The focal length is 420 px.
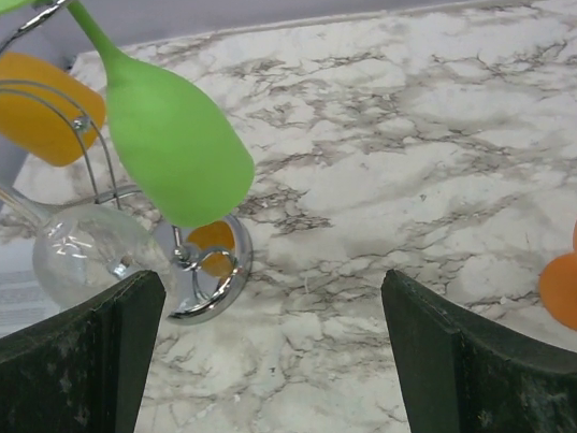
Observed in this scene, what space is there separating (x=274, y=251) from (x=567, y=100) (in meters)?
0.364

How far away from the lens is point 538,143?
1.471 feet

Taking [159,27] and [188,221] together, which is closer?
[188,221]

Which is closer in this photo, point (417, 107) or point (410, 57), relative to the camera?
point (417, 107)

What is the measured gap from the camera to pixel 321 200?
49.8cm

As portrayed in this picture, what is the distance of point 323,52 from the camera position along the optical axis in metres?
0.606

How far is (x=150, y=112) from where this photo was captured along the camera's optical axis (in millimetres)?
248

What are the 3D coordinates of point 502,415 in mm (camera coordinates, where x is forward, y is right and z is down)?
(65, 34, 31)

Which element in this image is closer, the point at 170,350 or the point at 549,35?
the point at 170,350

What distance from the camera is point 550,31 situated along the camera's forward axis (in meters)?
0.507

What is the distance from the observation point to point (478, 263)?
41.3 cm

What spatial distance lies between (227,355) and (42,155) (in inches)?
10.61

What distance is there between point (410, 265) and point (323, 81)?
0.289 m

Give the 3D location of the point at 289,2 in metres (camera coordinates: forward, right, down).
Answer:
(0.640, 0.002, -0.322)

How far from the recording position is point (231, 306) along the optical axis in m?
0.472

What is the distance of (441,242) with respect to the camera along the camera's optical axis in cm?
43.3

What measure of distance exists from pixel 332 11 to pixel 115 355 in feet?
2.096
